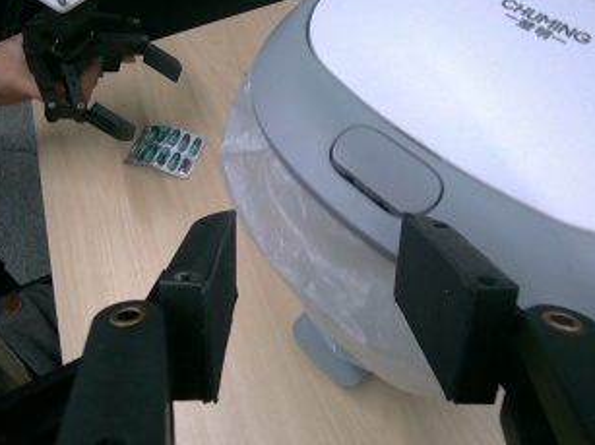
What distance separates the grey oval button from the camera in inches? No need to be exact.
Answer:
6
